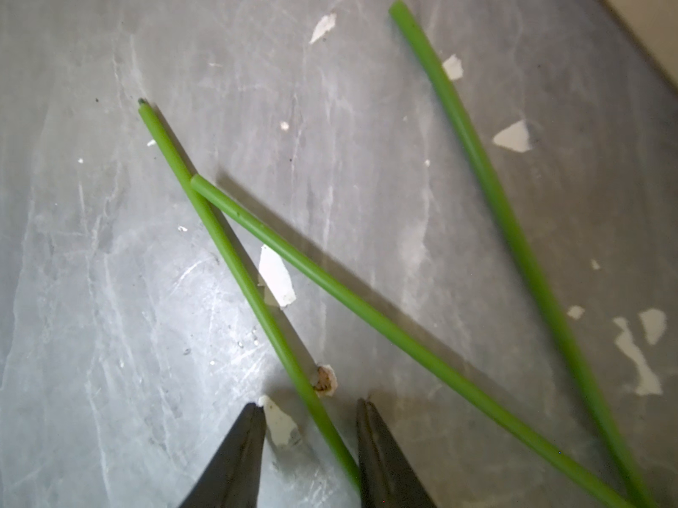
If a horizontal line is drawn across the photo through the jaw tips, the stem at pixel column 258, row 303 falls above it.
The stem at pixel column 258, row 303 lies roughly 3.9 centimeters from the fingertips.
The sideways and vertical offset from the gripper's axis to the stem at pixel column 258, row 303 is 1.6 centimeters left and 3.0 centimeters up.
